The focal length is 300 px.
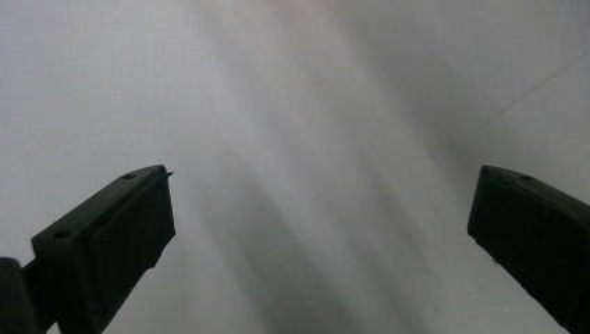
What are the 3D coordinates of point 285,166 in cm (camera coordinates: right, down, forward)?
(-0.4, 0.0, 13.1)

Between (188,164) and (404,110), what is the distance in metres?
0.097

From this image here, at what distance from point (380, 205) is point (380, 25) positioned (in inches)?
3.12

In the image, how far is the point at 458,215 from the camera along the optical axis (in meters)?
0.129

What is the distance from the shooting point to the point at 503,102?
5.15 inches

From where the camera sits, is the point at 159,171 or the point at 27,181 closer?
the point at 159,171

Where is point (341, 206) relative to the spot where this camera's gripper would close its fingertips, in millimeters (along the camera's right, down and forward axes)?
(11, 11, 17)

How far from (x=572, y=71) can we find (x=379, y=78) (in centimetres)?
8.4

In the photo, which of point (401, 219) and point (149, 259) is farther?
point (401, 219)

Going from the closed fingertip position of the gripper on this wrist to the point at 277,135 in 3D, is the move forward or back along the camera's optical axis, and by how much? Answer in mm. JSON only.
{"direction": "forward", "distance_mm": 20}

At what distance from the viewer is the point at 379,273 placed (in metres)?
0.128

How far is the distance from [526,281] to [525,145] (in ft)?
0.266

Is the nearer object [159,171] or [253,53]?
[159,171]

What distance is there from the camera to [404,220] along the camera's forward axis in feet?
0.423

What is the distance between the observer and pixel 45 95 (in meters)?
0.134

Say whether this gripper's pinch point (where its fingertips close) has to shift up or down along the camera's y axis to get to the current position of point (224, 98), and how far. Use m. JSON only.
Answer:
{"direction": "up", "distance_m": 0.037}

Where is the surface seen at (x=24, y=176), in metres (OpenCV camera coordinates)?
(-0.119, 0.004, 0.132)

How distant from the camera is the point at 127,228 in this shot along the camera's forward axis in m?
0.068

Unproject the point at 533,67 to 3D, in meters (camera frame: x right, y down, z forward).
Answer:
(0.105, -0.043, 0.131)

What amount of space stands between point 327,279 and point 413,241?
4.0cm

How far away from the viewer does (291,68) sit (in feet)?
0.438

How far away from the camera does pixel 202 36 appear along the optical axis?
13.5 centimetres

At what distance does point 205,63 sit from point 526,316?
175 mm

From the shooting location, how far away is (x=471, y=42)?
133 millimetres

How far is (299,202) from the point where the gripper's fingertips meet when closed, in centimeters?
2.1
